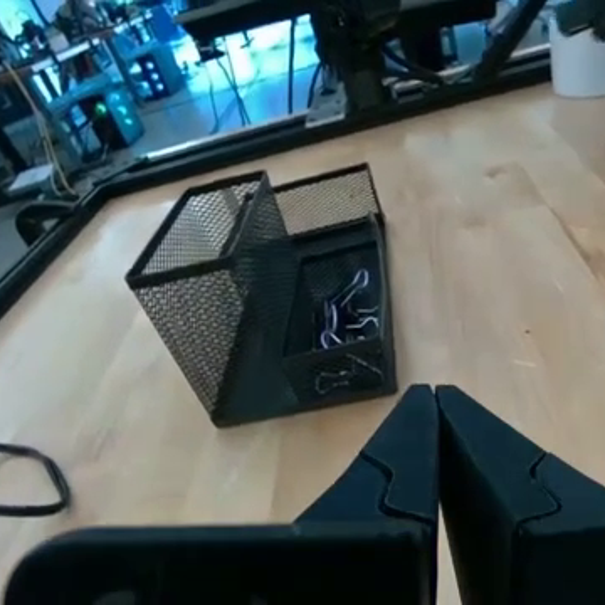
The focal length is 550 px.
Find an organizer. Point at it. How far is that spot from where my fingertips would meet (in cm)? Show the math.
Where the fingertips would meet: pixel (429, 403), depth ≈ 11.0 cm
Organizer: pixel (261, 251), depth ≈ 28.9 cm
Forward = object depth - fingertip depth = 28.9 - 11.0 = 17.9 cm
Right of the fingertips ≈ -7.3 cm
Down from the fingertips ≈ -4.9 cm
Straight-line distance = √(forward² + right² + down²) = √(17.9² + (-7.3)² + (-4.9)²) = 19.9 cm
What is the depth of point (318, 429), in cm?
27.6
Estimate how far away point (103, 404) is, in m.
0.343
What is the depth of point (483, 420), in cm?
8.6
